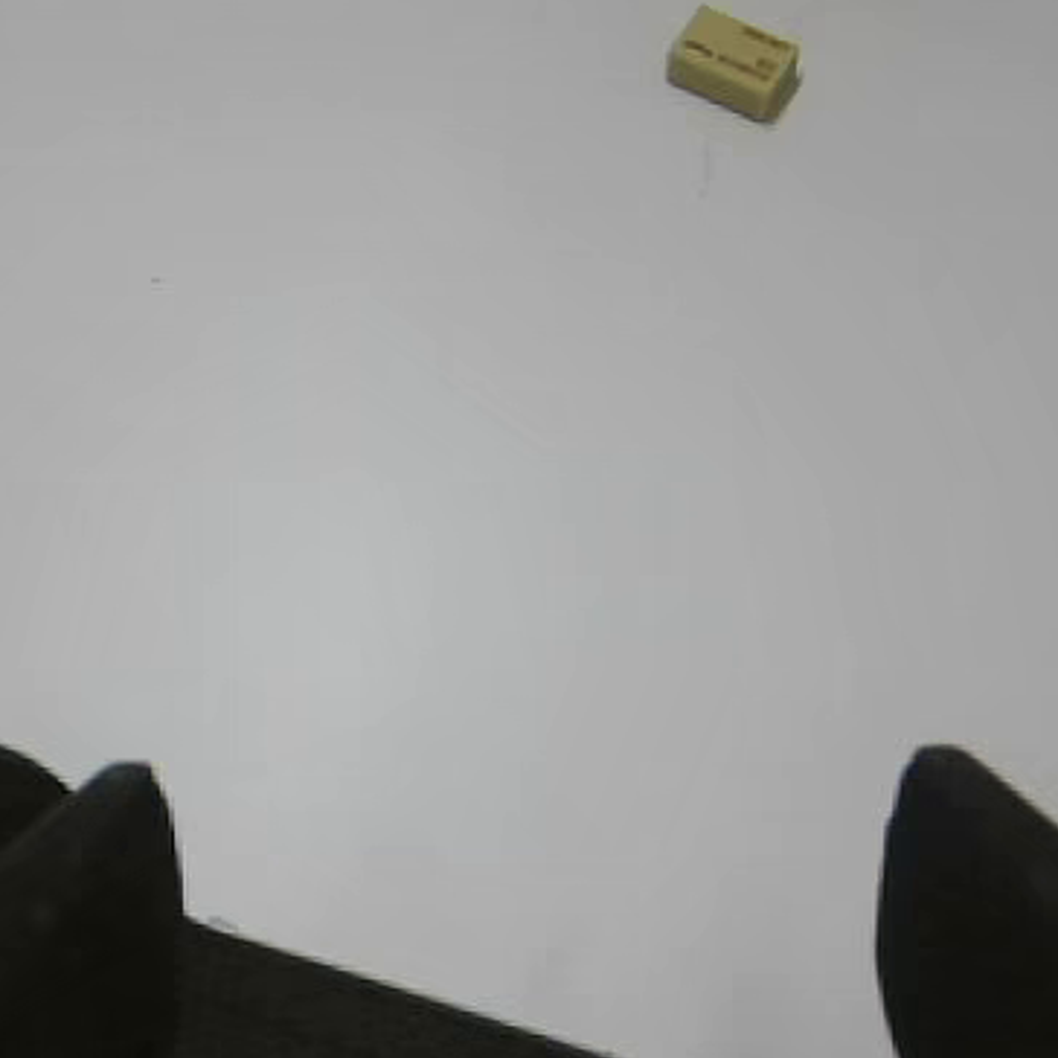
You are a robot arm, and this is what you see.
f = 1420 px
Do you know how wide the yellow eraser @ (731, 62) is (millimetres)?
22 millimetres.

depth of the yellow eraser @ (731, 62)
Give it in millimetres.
395 millimetres.

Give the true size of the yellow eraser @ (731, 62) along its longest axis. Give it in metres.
0.035 metres.

